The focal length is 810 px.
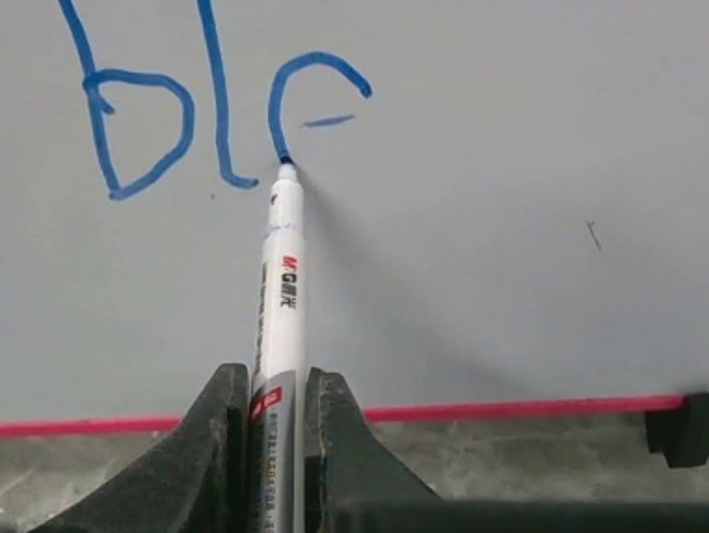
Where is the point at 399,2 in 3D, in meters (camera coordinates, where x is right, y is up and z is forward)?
(0.010, 0.058, 0.180)

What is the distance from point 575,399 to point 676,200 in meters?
0.073

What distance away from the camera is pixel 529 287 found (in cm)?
23.0

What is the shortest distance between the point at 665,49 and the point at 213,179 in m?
0.112

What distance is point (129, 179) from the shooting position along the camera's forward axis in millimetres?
199

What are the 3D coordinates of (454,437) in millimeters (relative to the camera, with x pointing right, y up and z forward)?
(35, -60, 284)

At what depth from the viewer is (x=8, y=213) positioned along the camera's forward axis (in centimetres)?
20.1

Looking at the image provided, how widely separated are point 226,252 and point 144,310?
1.18 inches

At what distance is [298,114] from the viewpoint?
0.636 ft

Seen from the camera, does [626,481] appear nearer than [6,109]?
No

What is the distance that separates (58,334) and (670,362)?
183 millimetres

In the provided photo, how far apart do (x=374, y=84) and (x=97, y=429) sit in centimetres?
13.7

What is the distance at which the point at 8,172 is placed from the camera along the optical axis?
0.639ft

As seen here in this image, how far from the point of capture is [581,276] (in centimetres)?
23.0

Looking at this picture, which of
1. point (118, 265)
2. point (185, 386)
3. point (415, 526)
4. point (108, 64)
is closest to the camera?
point (415, 526)

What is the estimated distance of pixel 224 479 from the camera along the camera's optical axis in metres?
0.105

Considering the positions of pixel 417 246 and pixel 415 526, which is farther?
pixel 417 246

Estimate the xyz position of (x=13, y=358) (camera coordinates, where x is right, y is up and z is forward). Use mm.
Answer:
(-98, -27, 227)

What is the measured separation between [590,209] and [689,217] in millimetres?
28

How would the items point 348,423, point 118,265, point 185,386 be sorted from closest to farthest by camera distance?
1. point 348,423
2. point 118,265
3. point 185,386

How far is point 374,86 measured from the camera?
191mm

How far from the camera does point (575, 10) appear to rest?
18.5cm
